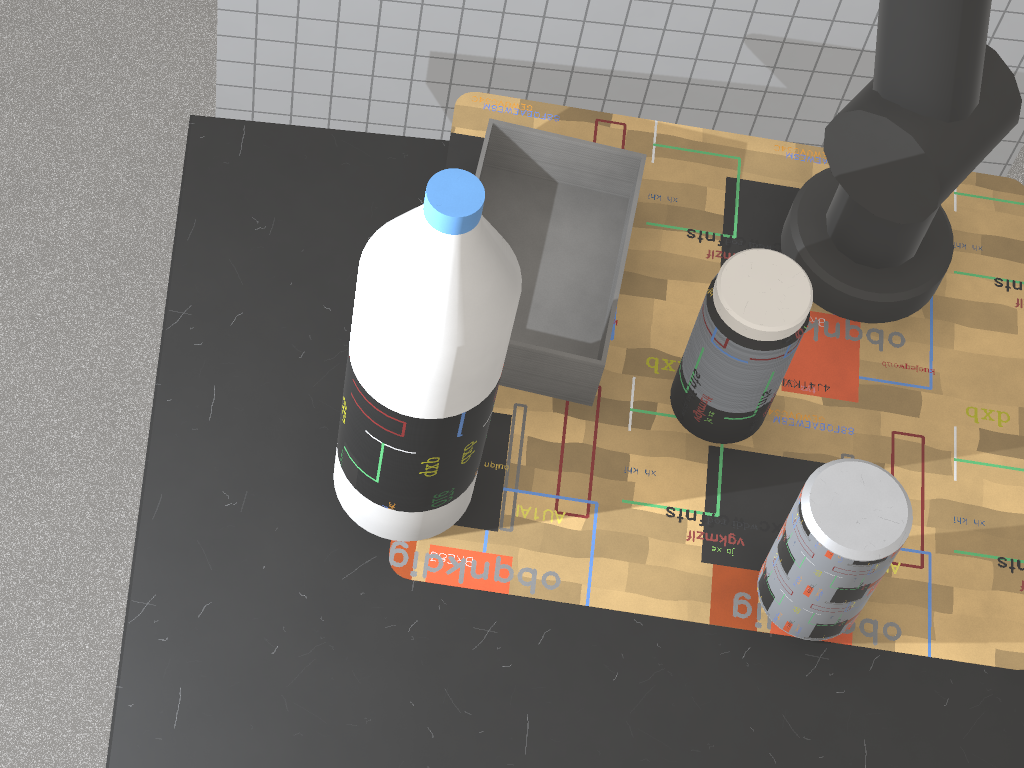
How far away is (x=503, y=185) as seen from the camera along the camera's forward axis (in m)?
1.498

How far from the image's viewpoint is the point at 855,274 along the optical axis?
57.44 inches

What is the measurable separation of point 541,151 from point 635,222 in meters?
0.082

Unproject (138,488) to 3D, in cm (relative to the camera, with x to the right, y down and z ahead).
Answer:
(-40.6, 11.3, 239.8)

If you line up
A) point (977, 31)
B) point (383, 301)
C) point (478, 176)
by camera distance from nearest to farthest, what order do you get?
point (383, 301)
point (977, 31)
point (478, 176)

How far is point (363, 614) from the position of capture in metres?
1.331

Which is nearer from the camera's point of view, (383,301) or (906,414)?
(383,301)

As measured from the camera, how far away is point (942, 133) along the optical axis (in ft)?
4.374

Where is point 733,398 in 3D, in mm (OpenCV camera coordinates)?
(137, 9, 1365)

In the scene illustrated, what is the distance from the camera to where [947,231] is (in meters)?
1.486

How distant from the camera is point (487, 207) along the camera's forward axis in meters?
1.488

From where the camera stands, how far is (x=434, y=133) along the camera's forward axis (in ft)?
6.753

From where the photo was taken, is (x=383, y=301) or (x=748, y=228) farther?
(x=748, y=228)

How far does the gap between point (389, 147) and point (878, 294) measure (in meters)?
0.345

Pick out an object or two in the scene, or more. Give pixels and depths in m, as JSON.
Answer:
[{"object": "jar", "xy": [741, 345], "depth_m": 1.315}, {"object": "bottle", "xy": [424, 362], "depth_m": 1.173}]

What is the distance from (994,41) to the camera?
6.299 feet

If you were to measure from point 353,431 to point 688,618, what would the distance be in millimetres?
244

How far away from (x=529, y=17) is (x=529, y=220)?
1.549ft
